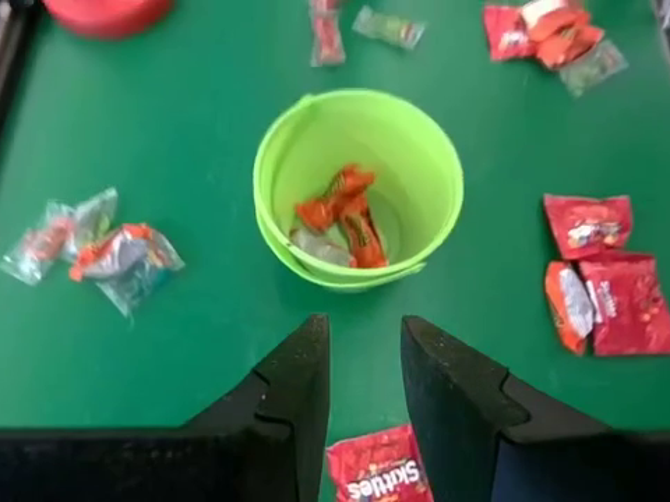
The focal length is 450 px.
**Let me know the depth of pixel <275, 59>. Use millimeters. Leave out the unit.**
493

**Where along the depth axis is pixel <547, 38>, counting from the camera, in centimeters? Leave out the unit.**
50

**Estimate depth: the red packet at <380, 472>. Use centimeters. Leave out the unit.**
35

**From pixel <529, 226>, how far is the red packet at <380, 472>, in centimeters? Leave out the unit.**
26

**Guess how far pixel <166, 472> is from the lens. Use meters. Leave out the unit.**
0.04

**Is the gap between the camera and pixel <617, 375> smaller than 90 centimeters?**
yes

